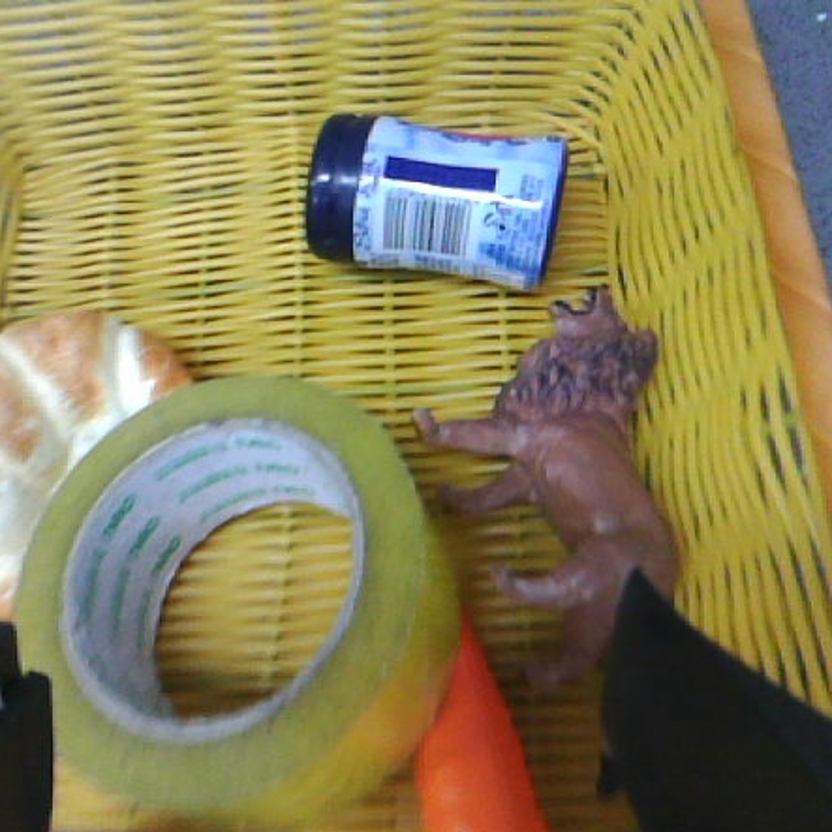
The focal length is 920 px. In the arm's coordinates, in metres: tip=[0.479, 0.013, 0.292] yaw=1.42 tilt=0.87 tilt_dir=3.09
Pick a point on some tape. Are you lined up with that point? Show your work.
Tape: pixel (222, 449)
Spot straight below the gripper: (396, 824)
Error right in the image ~ -0.040 m
Error up in the image ~ 0.094 m
Image right, in the arm's axes = (cos(yaw), sin(yaw)) = (cos(1.42), sin(1.42)) = (0.150, 0.989)
Image up, in the arm's axes = (-sin(yaw), cos(yaw)) = (-0.989, 0.150)
Move = error right * image right + error up * image up = -0.040 * (0.150, 0.989) + 0.094 * (-0.989, 0.150) = (-0.099, -0.025) m
Goal = tip + move = (0.479, 0.013) + (-0.099, -0.025) = (0.380, -0.012) m
Distance to move = sqrt((-0.099)**2 + (-0.025)**2) = 0.102 m
Lined up (within 0.02 m)? 0.102 >= 0.02, so no
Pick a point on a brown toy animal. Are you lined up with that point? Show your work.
Brown toy animal: pixel (560, 417)
Spot straight below the gripper: (396, 824)
Error right in the image ~ 0.055 m
Error up in the image ~ 0.101 m
Image right, in the arm's axes = (cos(yaw), sin(yaw)) = (cos(1.42), sin(1.42)) = (0.150, 0.989)
Image up, in the arm's axes = (-sin(yaw), cos(yaw)) = (-0.989, 0.150)
Move = error right * image right + error up * image up = 0.055 * (0.150, 0.989) + 0.101 * (-0.989, 0.150) = (-0.092, 0.070) m
Goal = tip + move = (0.479, 0.013) + (-0.092, 0.070) = (0.387, 0.083) m
Distance to move = sqrt((-0.092)**2 + 0.070**2) = 0.116 m
Lined up (within 0.02 m)? 0.116 >= 0.02, so no
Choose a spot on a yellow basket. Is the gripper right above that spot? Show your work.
Yellow basket: pixel (27, 158)
Spot straight below the gripper: (396, 824)
Error right in the image ~ -0.121 m
Error up in the image ~ 0.233 m
Image right, in the arm's axes = (cos(yaw), sin(yaw)) = (cos(1.42), sin(1.42)) = (0.150, 0.989)
Image up, in the arm's axes = (-sin(yaw), cos(yaw)) = (-0.989, 0.150)
Move = error right * image right + error up * image up = -0.121 * (0.150, 0.989) + 0.233 * (-0.989, 0.150) = (-0.249, -0.085) m
Goal = tip + move = (0.479, 0.013) + (-0.249, -0.085) = (0.230, -0.072) m
Distance to move = sqrt((-0.249)**2 + (-0.085)**2) = 0.263 m
Lined up (within 0.02 m)? 0.263 >= 0.02, so no
